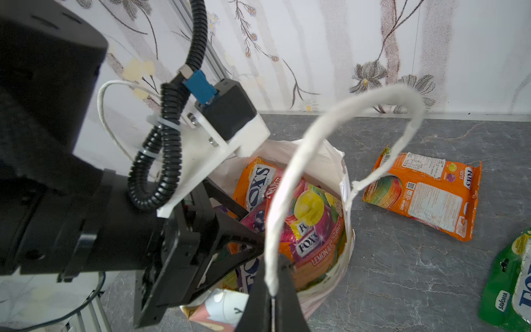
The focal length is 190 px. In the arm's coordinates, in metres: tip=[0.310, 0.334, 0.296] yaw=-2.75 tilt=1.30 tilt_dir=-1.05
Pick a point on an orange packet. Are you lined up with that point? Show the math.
Orange packet: at (422, 195)
Going straight down, the gripper lands at: (351, 331)
Gap right in the picture ≈ 0.168 m
Gap up in the picture ≈ 0.155 m
Picture right, in the arm's axes = (cos(yaw), sin(yaw)) = (cos(-2.75), sin(-2.75)) = (-0.924, -0.382)
Picture up, in the arm's axes = (-sin(yaw), cos(yaw)) = (0.382, -0.924)
Move = gap right * picture right + gap up * picture up = 0.168 * (-0.924, -0.382) + 0.155 * (0.382, -0.924) = (-0.096, -0.207) m
Goal = tip + move = (0.310, 0.334) + (-0.096, -0.207) = (0.214, 0.127) m
Distance to move = sqrt((-0.096)^2 + (-0.207)^2) = 0.228 m
Lined up (within 0.02 m)? 0.228 >= 0.02, so no
